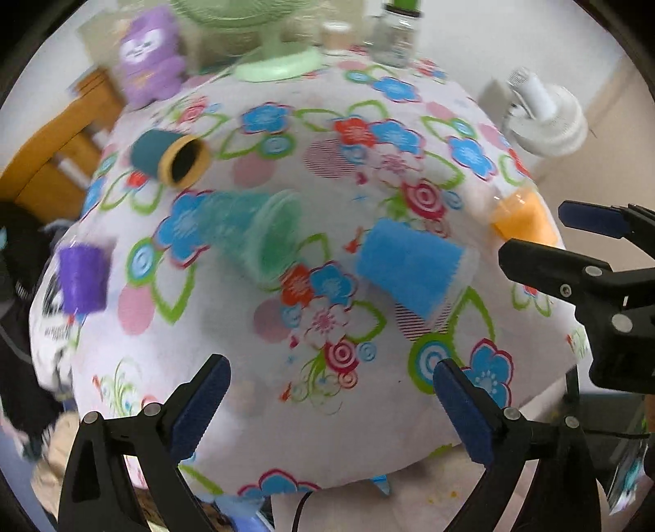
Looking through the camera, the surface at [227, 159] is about 0.259 m away.
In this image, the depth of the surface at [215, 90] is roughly 0.307 m.
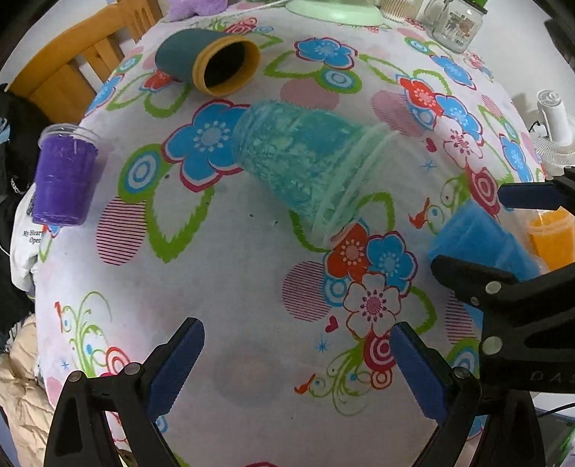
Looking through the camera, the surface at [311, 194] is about 0.104 m away.
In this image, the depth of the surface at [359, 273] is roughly 0.148 m.
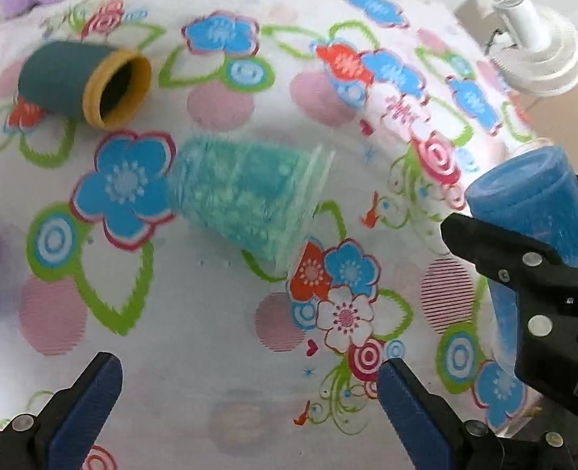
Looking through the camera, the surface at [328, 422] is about 0.185 m away.
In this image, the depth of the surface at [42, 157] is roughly 0.199 m.
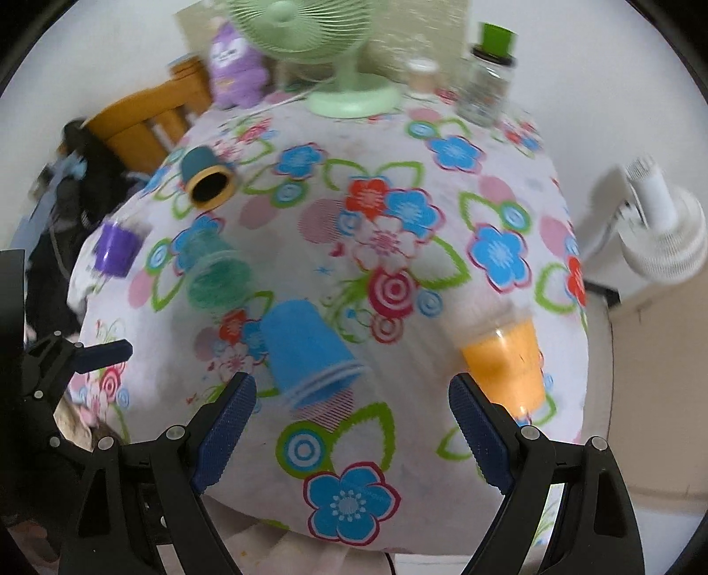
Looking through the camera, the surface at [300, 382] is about 0.175 m away.
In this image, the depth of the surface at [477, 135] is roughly 0.343 m.
